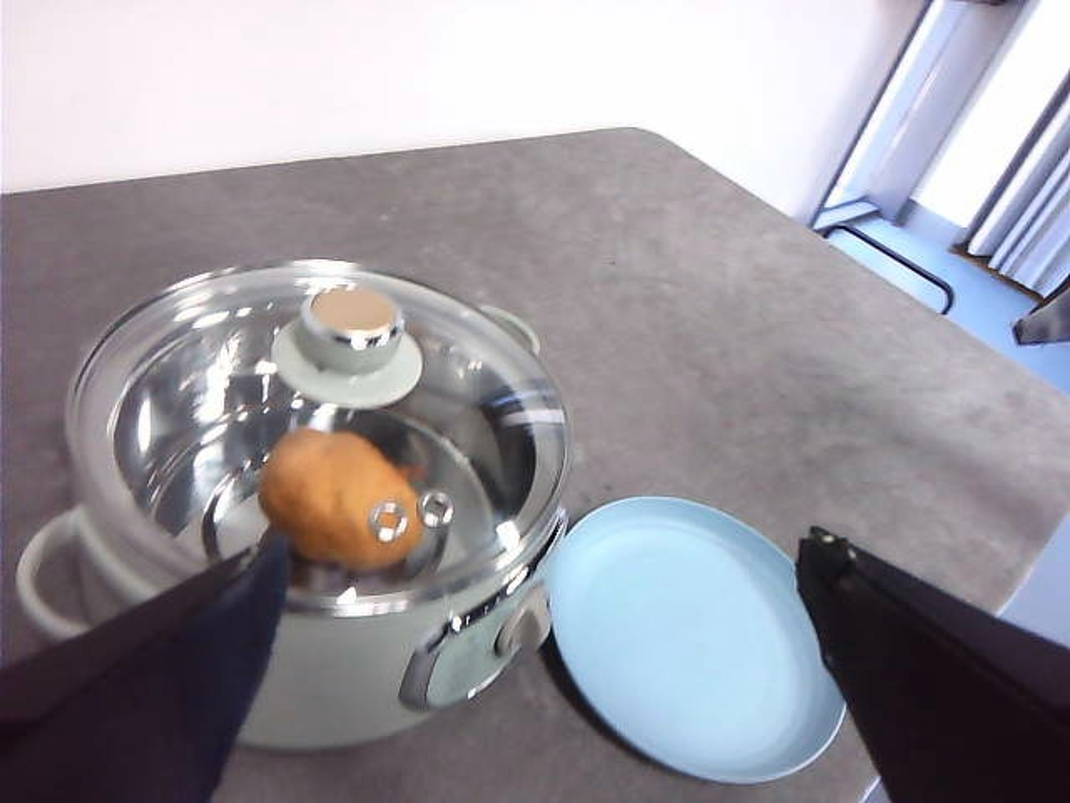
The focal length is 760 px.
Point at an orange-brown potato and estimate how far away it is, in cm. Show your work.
Location: (336, 497)
Endpoints: (277, 446), (402, 557)
Span in pixels = √((402 - 277)² + (557 - 446)²) = 167 px
Real span ≈ 8.7 cm
Depth = focal length · real span / span in pixels = 760 · 8.7 / 167 = 39.6 cm
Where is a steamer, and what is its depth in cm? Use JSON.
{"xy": [336, 686], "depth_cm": 33.3}
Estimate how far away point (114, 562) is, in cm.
31.1
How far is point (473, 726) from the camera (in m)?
0.424
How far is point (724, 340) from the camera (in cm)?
78.9
